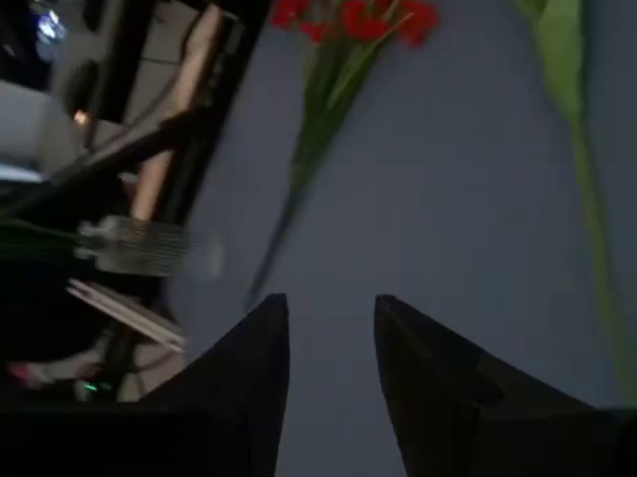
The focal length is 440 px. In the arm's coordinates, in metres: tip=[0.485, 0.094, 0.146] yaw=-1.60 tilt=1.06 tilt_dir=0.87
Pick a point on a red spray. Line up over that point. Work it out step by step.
Red spray: at (350, 15)
Where the gripper would land: (586, 320)
Gap right in the picture ≈ -0.113 m
Gap up in the picture ≈ 0.215 m
Picture right, in the arm's axes = (cos(yaw), sin(yaw)) = (cos(-1.60), sin(-1.60)) = (-0.029, -1.000)
Picture up, in the arm's axes = (-sin(yaw), cos(yaw)) = (1.000, -0.029)
Move = gap right * picture right + gap up * picture up = -0.113 * (-0.029, -1.000) + 0.215 * (1.000, -0.029) = (0.218, 0.107) m
Target = tip + move = (0.485, 0.094) + (0.218, 0.107) = (0.703, 0.201) m
Distance to move = sqrt(0.218^2 + 0.107^2) = 0.243 m
Already lined up (within 0.02 m)? 0.243 >= 0.02, so no
